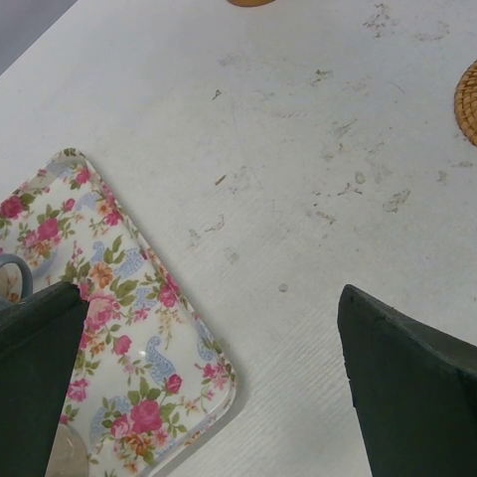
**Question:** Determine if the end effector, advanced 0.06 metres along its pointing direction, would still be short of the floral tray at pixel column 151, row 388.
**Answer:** no

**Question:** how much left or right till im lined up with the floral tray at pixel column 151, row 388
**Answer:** 2 inches to the left

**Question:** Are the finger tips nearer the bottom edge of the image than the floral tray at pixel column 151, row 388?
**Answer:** no

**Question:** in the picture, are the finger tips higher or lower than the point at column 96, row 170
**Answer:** lower

